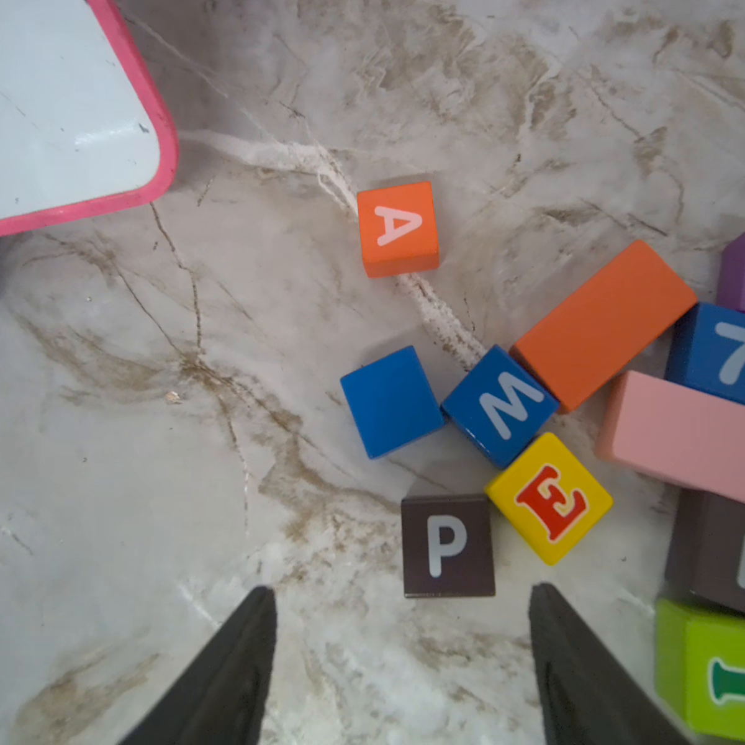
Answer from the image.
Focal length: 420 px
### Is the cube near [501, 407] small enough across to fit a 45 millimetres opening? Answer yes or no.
yes

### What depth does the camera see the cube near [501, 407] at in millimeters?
around 145 millimetres

